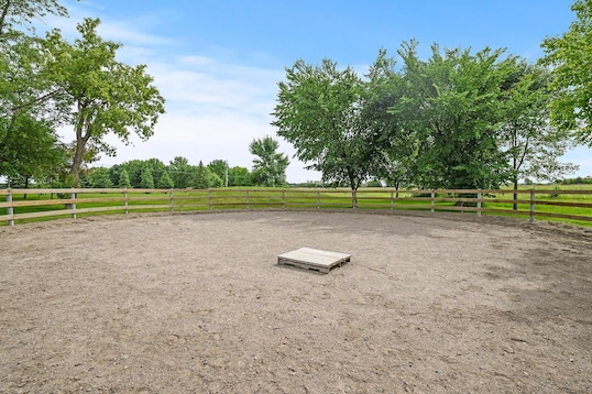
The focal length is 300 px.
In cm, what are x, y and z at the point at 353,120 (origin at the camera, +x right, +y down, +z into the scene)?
(362, -479, 1843)

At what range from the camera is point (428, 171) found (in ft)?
53.3

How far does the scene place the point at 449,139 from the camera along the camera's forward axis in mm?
15150

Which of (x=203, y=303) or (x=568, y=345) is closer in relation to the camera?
(x=568, y=345)

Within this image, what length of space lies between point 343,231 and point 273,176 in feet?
134

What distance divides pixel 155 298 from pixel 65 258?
3486mm

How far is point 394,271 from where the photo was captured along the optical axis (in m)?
5.08

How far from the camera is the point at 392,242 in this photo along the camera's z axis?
756 centimetres

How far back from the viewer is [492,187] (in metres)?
15.8

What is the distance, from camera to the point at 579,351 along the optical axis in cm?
272

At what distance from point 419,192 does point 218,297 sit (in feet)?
38.3

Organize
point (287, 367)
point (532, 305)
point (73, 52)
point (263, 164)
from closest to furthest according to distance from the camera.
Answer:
point (287, 367)
point (532, 305)
point (73, 52)
point (263, 164)

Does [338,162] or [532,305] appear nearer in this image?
[532,305]

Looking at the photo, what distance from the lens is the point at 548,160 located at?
1781 cm

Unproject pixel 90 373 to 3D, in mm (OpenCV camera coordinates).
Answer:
(-1618, 1390, 2444)

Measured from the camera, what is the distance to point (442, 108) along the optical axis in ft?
47.3

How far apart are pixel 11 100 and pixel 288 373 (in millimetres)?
19484

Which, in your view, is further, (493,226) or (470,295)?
(493,226)

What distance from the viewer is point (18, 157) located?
16033 mm

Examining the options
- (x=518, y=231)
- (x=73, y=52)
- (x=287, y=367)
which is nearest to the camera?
(x=287, y=367)

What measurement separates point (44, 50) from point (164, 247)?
17.1m

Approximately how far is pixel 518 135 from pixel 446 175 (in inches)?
252

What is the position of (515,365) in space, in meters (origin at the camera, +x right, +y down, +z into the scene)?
(1.82, 1.39, 2.50)
